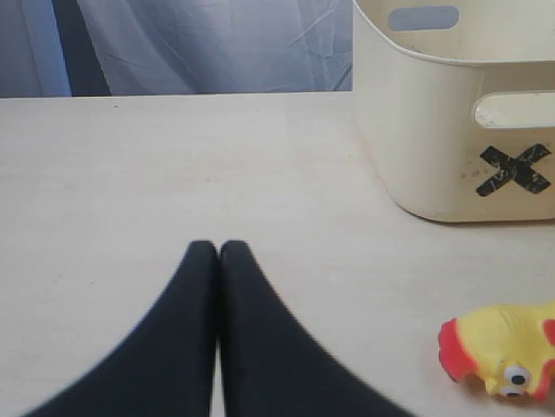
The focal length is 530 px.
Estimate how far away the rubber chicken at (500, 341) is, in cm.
28.6
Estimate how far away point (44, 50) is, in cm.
112.8
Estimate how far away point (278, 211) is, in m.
0.462
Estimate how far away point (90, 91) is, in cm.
112.4
